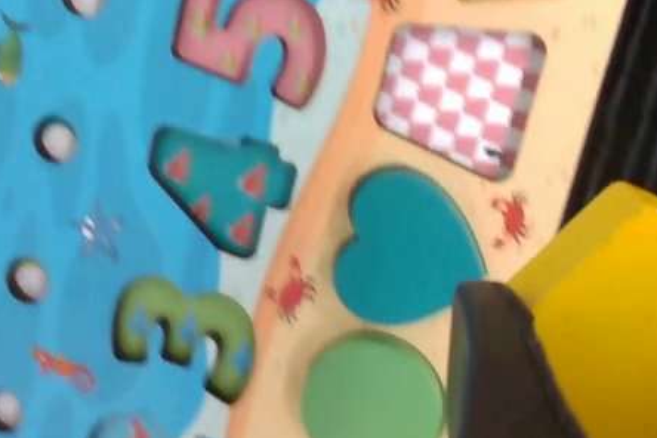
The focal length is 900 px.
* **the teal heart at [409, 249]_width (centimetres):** 3.7
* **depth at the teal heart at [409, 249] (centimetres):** 21.6
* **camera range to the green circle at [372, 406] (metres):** 0.222
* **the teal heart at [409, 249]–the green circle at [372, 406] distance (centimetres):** 4.1
